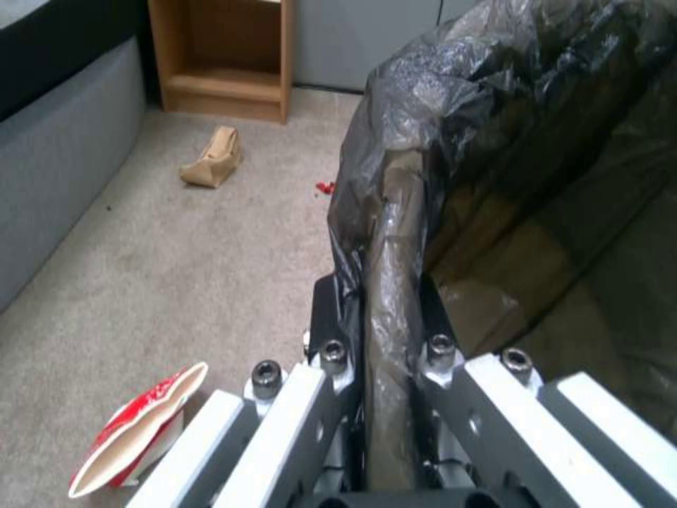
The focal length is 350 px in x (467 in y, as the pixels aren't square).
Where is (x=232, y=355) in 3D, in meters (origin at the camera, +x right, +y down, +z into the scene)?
(-0.176, 0.120, 0.577)

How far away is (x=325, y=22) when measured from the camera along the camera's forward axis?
1298 millimetres

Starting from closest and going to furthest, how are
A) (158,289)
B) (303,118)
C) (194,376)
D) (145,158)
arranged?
(194,376) → (158,289) → (145,158) → (303,118)

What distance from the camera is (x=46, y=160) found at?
63.4cm

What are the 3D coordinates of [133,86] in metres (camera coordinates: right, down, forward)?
(-0.550, -0.347, 0.928)

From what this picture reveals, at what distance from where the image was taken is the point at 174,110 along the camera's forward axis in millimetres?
1112

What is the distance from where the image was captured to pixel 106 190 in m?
0.807

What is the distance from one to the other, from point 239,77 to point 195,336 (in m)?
0.842

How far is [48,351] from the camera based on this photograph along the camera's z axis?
21.25 inches

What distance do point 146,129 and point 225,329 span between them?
2.129ft

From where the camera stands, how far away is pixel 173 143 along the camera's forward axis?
0.972 m

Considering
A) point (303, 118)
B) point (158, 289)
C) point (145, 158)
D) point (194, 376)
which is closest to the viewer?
point (194, 376)

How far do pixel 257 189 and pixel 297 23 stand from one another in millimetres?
671

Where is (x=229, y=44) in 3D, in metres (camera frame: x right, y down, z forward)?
(-0.401, -0.592, 1.278)

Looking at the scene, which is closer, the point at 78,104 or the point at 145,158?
the point at 78,104

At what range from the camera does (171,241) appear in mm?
729

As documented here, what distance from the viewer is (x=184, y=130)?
3.366 ft

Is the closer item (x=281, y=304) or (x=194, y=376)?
(x=194, y=376)

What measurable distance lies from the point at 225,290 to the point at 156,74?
781mm

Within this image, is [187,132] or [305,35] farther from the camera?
[305,35]

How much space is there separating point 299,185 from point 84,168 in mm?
480

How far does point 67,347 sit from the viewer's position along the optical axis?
21.61 inches

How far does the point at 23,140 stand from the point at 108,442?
17.48 inches
